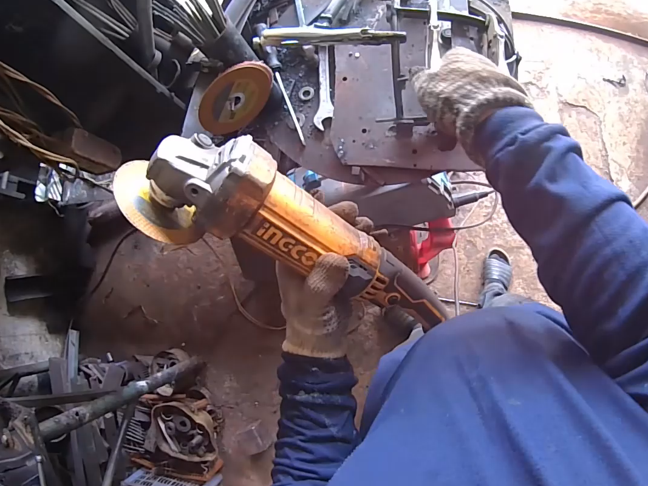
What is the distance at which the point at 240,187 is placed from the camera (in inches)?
10.67

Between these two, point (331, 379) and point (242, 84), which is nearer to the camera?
point (331, 379)

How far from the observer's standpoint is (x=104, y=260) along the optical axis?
1.61 metres

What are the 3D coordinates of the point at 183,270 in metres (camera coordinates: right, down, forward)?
(-0.598, 0.105, 1.501)

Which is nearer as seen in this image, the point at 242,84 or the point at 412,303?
the point at 412,303

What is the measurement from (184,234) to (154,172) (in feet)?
0.19

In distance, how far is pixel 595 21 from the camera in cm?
124.6

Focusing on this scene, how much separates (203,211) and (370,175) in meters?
0.30

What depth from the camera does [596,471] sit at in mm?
133

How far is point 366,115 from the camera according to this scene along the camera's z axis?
1.722ft

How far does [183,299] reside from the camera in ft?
4.83

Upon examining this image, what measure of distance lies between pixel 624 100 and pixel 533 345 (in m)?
1.64

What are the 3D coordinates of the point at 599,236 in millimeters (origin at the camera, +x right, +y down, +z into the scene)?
(181, -7, 200)

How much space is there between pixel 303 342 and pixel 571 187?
27.6 cm

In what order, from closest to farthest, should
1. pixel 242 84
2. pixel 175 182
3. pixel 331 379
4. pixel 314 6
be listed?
pixel 175 182, pixel 331 379, pixel 242 84, pixel 314 6

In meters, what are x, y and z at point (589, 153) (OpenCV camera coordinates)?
(1.034, -0.386, 1.187)

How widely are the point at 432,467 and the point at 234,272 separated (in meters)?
1.30

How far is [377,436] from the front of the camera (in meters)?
0.28

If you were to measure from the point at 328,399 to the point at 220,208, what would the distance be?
0.706ft

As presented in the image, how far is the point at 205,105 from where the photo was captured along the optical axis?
44.1 centimetres

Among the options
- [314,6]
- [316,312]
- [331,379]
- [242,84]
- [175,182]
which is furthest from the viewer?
[314,6]

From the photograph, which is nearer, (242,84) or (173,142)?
(173,142)

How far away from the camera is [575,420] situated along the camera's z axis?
0.569 feet
